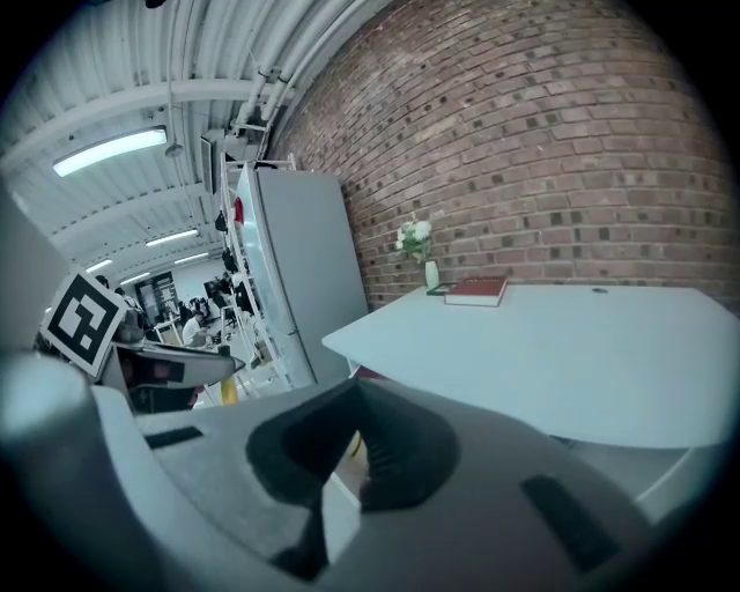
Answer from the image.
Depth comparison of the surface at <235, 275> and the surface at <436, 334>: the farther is the surface at <235, 275>.
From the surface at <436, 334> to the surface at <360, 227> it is 839 millimetres.
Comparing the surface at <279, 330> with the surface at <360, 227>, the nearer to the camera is the surface at <279, 330>.
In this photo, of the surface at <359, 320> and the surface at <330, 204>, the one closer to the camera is the surface at <359, 320>.
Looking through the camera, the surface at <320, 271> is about 873 millimetres away.
